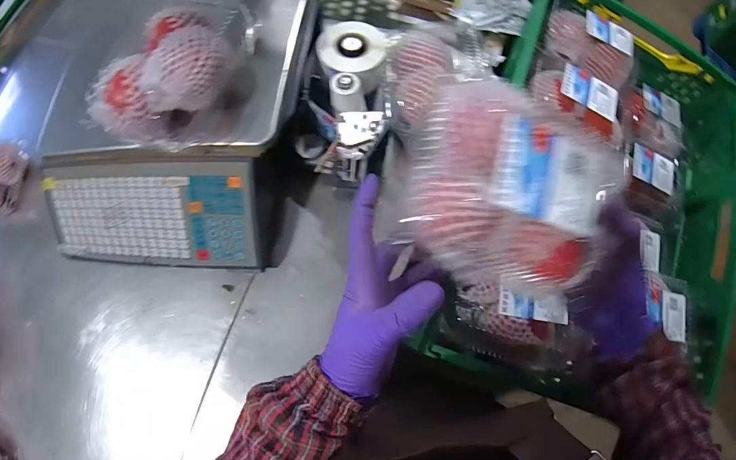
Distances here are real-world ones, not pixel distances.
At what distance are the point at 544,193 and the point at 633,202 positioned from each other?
0.48 m

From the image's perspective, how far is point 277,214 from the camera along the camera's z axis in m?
0.54

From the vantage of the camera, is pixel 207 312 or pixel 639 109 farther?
pixel 639 109

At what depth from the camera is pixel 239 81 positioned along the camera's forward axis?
40.2 centimetres

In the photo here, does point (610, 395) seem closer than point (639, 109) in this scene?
Yes

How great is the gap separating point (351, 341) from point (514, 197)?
0.450 feet

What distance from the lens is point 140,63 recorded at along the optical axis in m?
0.33

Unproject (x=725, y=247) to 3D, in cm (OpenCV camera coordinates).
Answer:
(50.8, 0.4, 43.0)

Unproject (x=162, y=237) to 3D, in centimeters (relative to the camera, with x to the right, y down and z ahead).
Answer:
(-25.7, 0.3, 47.8)

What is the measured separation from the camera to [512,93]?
0.846 ft

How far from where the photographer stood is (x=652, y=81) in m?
0.59

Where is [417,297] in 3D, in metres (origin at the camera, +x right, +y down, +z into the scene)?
(0.028, 0.038, 0.230)

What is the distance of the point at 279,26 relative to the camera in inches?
18.06

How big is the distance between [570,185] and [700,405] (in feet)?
0.80

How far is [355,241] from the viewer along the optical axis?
0.960ft

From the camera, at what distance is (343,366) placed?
25.8cm

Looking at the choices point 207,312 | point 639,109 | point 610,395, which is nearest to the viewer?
point 610,395

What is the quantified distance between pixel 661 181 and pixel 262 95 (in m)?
0.60

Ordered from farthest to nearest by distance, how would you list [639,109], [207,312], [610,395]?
[639,109] → [207,312] → [610,395]

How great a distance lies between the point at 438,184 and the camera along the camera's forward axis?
0.899ft

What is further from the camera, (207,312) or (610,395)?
(207,312)

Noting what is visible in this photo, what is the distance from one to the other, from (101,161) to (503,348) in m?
0.53

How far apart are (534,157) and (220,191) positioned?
1.104 feet
